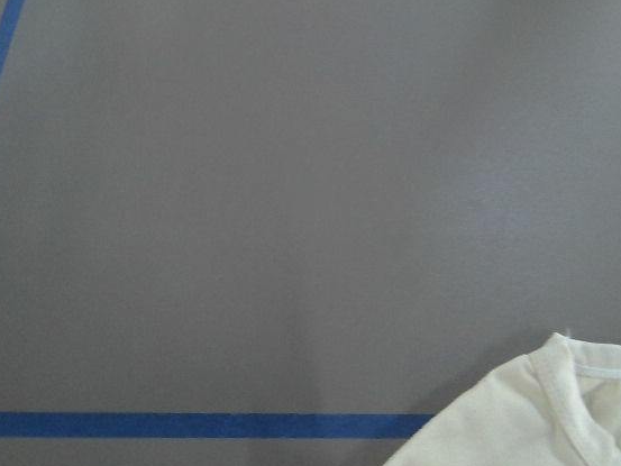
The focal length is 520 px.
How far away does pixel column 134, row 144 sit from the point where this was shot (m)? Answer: 0.297 m.
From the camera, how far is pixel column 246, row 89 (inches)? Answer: 12.5 in.
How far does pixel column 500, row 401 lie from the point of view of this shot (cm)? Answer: 24.0 cm.
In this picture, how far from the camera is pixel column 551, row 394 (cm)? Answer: 24.3 cm.
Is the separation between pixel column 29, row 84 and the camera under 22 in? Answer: Yes.
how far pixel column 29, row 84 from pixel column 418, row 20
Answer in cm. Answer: 24.8 cm.
